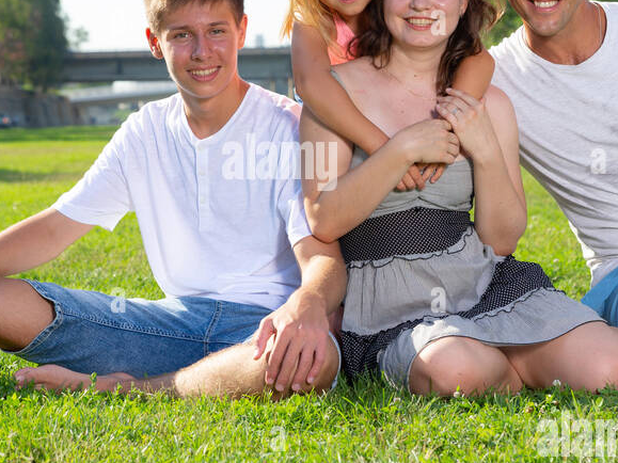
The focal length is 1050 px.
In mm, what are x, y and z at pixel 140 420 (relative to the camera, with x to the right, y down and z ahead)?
(-626, 703, 3894)

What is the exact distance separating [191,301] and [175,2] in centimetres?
129

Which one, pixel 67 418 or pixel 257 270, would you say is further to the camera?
pixel 257 270

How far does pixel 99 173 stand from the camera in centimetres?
463

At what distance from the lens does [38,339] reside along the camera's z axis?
4331mm

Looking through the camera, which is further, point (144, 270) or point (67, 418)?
point (144, 270)

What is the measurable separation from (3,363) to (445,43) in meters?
2.63

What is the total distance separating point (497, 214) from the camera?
4328 mm

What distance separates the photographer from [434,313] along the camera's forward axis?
4.38 m

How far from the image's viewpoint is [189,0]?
445 cm

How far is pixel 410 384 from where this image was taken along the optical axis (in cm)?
416

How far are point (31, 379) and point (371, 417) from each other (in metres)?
1.54

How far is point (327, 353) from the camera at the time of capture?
159 inches

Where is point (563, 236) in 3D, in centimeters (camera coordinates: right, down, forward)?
(238, 4, 993)

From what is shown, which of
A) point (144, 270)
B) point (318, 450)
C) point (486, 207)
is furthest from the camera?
point (144, 270)

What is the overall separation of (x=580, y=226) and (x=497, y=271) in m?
0.92

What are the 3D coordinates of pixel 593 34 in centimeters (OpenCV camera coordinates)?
(136, -94, 503)

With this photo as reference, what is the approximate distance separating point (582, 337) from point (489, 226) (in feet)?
1.92

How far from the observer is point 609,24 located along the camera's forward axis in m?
5.09

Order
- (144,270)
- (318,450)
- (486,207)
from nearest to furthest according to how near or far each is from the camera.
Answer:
(318,450) < (486,207) < (144,270)

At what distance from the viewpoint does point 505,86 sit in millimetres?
5138

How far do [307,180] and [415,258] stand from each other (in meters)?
0.55
